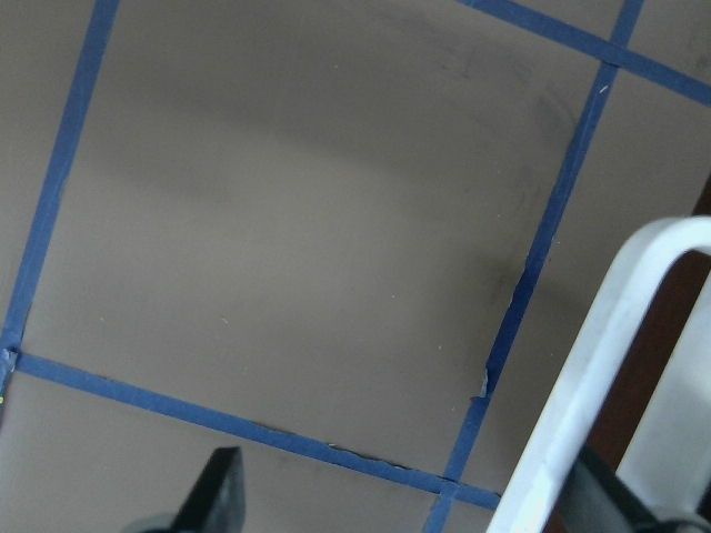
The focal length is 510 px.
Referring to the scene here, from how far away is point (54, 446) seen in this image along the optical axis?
26.3cm

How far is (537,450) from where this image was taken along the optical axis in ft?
0.482

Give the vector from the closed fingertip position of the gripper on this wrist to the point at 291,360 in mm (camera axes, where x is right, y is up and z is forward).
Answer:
(-47, 10, 108)

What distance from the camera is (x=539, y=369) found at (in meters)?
0.279

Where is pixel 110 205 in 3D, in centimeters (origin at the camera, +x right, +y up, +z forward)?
(-12.2, 2.8, 25.0)

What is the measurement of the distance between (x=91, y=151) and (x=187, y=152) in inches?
1.77

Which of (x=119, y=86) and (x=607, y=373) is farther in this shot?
(x=119, y=86)

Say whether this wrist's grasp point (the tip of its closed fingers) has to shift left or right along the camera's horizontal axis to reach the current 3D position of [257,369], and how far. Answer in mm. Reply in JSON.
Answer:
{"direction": "left", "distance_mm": 65}

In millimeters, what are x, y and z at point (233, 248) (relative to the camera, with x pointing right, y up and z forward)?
(-64, 8, 257)

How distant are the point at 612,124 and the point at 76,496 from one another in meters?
0.340

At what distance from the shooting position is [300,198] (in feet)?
0.843

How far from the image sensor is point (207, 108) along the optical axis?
0.248 m

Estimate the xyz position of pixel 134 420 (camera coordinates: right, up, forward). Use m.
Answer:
(-0.117, -0.081, 0.265)

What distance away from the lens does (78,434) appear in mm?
263

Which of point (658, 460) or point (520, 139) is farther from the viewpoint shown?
point (520, 139)

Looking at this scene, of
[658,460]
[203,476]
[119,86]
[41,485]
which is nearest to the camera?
[203,476]

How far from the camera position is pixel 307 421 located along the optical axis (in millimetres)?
272

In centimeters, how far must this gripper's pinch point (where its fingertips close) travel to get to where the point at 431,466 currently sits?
13.5

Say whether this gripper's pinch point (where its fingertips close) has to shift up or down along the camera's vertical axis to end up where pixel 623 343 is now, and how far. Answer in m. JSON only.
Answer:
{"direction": "up", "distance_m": 0.037}

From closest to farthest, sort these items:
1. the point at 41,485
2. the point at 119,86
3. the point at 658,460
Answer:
the point at 658,460
the point at 119,86
the point at 41,485

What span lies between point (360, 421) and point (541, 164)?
6.49 inches

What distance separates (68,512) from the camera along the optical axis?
268mm

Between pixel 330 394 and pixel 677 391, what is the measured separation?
0.518ft

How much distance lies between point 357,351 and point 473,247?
8.2 cm

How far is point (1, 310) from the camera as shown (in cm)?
25.2

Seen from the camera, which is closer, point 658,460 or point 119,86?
point 658,460

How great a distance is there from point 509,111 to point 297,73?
0.353 feet
